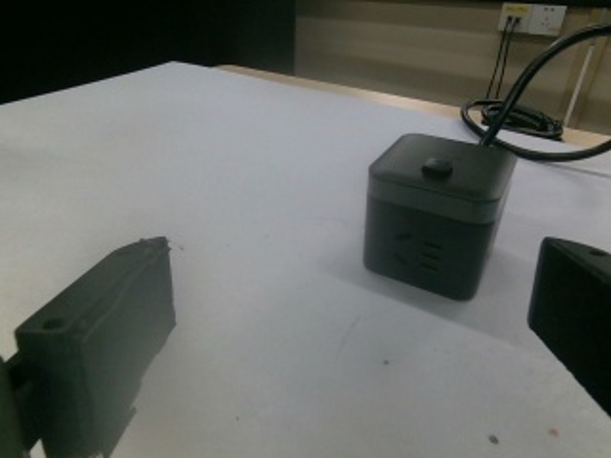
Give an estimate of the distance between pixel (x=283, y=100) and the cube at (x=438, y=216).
~319 millimetres
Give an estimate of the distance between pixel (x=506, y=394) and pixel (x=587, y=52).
~1407 millimetres
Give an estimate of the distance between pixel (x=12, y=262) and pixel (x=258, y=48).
~1113 millimetres
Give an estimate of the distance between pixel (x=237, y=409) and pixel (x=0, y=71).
~811 millimetres
